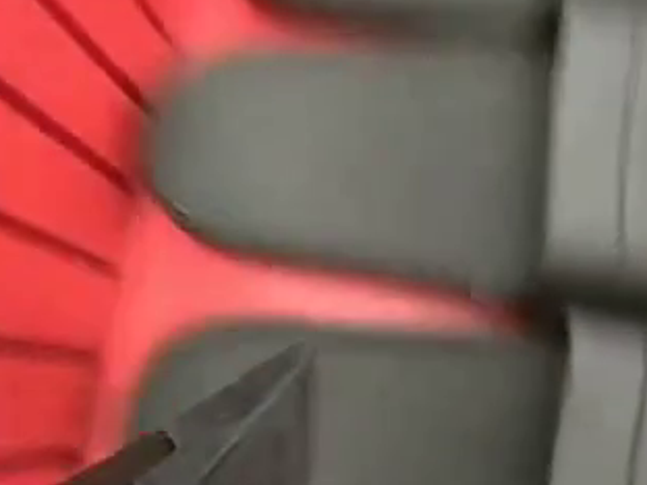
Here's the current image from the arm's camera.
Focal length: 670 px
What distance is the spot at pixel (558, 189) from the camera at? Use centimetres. 19.3
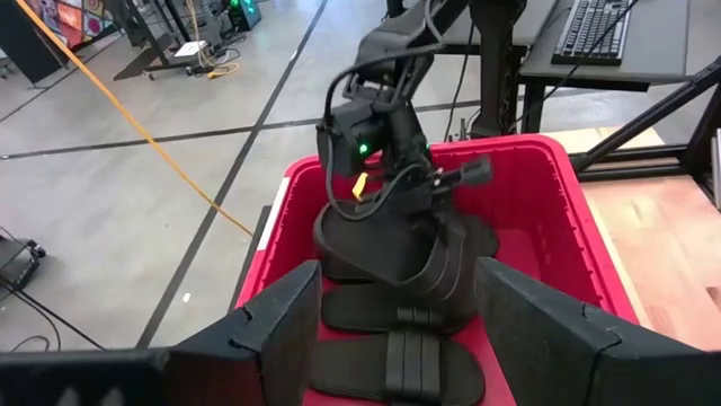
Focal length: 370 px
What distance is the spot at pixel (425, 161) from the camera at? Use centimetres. 44.3
